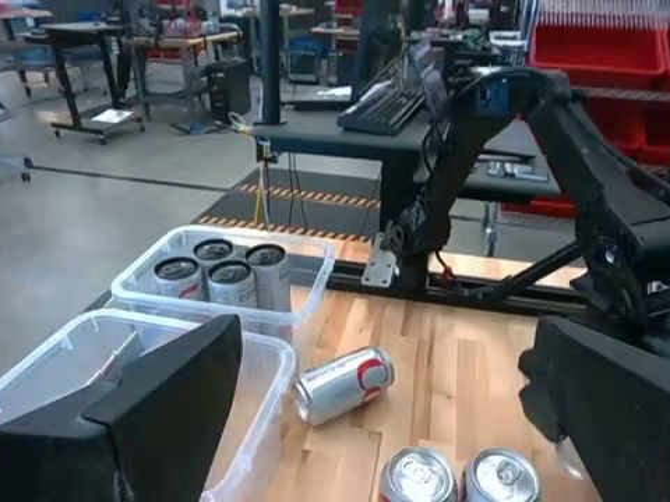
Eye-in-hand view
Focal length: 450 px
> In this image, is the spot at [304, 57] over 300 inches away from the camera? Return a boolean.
false
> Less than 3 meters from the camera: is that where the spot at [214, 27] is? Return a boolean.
false
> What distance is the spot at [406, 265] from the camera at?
794 millimeters
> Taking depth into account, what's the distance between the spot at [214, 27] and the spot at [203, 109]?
984 millimeters
